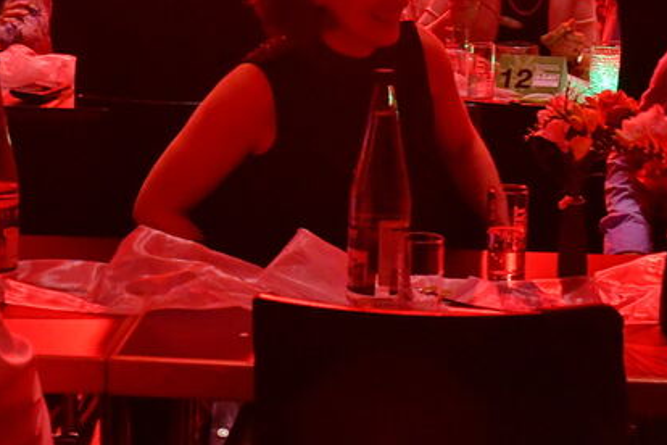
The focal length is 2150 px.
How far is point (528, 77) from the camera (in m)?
4.380
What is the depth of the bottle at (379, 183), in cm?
283.0
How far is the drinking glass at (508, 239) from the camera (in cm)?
292.0
